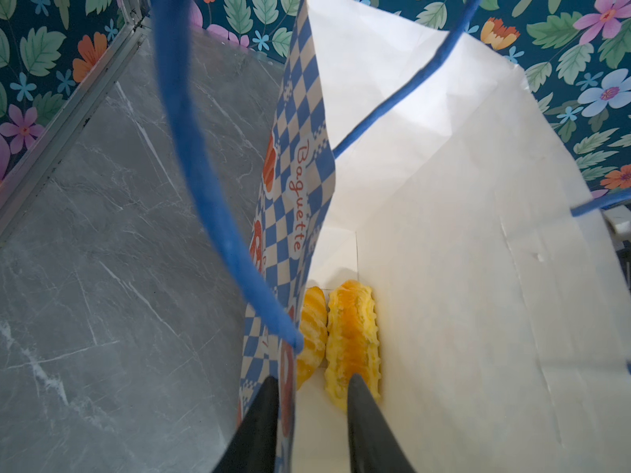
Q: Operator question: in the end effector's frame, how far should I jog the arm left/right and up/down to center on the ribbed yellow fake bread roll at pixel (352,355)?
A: Right by 4.3 centimetres, down by 15.5 centimetres.
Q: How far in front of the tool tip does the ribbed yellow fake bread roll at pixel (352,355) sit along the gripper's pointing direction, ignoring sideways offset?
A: 14.8 centimetres.
